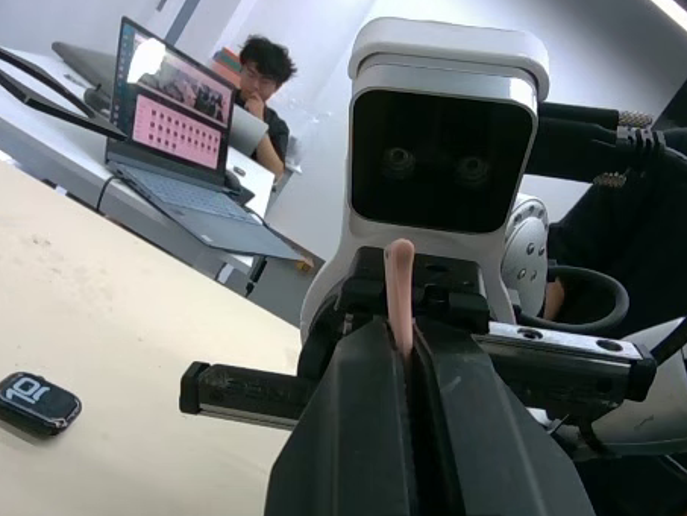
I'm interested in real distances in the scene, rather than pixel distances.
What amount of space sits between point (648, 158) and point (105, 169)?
0.883 meters

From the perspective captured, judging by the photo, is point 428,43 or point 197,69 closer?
point 428,43

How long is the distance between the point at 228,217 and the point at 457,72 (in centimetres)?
93.8

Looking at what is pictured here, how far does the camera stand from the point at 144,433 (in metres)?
0.337

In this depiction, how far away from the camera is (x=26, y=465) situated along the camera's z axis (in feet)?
0.877

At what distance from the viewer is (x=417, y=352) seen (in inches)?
3.17

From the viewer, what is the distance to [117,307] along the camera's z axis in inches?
18.32

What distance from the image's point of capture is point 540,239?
0.886 ft

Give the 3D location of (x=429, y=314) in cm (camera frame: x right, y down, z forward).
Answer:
(2.0, 1.4, 14.3)

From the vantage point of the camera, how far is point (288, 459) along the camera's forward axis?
2.66 inches

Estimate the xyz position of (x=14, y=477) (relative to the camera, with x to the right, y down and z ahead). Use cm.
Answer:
(-14.4, 9.6, 25.7)

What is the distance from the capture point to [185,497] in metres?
0.309

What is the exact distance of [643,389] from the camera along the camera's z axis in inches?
5.39

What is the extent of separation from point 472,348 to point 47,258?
0.469m

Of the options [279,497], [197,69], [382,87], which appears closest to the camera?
[279,497]

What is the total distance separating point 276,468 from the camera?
0.068m

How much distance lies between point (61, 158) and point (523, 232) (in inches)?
31.09

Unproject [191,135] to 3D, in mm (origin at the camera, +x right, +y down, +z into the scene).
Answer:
(-270, -214, 1063)

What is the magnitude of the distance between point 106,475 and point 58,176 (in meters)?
0.689

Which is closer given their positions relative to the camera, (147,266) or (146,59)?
(147,266)

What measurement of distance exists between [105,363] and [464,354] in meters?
0.352

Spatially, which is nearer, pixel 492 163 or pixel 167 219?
pixel 492 163

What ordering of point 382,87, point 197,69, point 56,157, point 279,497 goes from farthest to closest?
point 197,69
point 56,157
point 382,87
point 279,497
